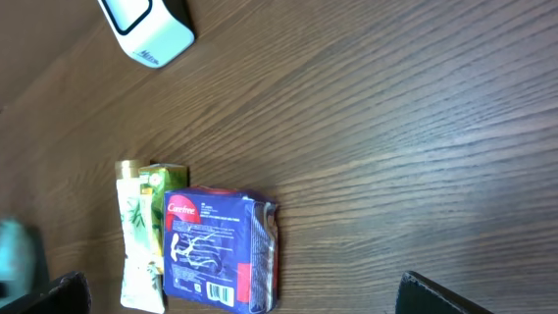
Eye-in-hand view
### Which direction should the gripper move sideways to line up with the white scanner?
left

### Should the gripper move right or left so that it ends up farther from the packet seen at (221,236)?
right

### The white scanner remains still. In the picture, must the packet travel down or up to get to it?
up

